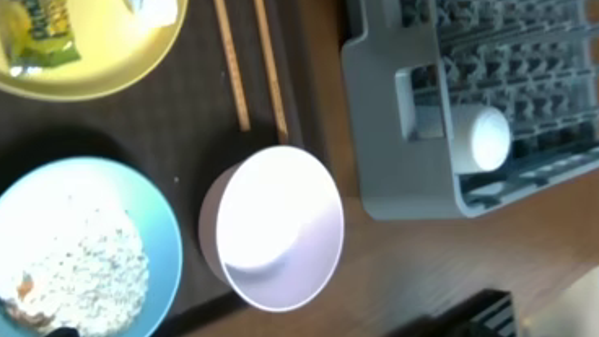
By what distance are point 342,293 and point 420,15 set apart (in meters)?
0.25

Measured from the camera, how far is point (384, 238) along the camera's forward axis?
533 millimetres

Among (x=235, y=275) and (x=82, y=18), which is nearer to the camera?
(x=82, y=18)

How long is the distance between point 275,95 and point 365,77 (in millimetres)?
94

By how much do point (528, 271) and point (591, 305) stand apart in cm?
255.2

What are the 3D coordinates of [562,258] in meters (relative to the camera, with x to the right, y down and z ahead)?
(0.376, 0.129, 0.785)

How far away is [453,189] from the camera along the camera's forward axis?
443 mm

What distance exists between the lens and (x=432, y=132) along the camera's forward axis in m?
0.46

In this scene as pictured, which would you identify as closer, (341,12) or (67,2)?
(67,2)

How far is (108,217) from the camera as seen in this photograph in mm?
337

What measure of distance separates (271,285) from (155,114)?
0.515 feet

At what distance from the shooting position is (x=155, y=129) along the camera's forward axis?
37.0 cm

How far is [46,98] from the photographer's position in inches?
12.09

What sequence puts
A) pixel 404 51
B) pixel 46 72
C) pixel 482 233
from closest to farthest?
pixel 46 72 < pixel 404 51 < pixel 482 233

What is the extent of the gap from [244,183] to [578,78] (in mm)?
586

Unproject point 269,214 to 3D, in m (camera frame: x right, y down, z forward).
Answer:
(-0.025, 0.037, 0.428)

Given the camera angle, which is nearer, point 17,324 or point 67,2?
point 17,324

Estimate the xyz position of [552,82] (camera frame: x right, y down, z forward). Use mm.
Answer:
(333, -114, 721)

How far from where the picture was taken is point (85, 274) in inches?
12.54

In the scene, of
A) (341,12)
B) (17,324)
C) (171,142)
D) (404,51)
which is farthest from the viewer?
(341,12)

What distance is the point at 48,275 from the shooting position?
30.8 centimetres

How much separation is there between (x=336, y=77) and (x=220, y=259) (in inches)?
8.83

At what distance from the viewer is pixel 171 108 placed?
0.38 metres
